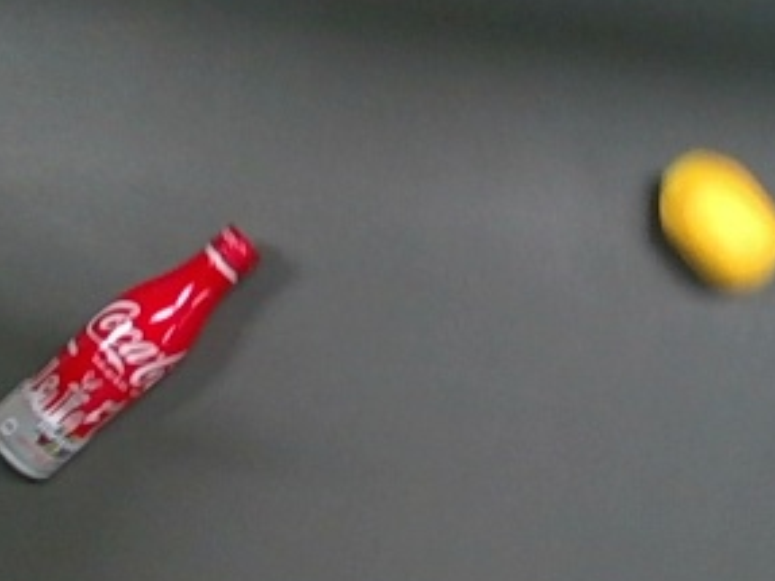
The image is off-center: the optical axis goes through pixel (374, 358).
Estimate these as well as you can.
Tell me the x, y and z of the red cola bottle as seen from the camera, in centimeters, with x right, y up, z backward.
-15.2, -0.2, -60.2
How many centimeters is the yellow lemon from the camera along each axis? The axes are x right, y up, z backward; give signed x, y, z.
19.6, 7.8, -59.1
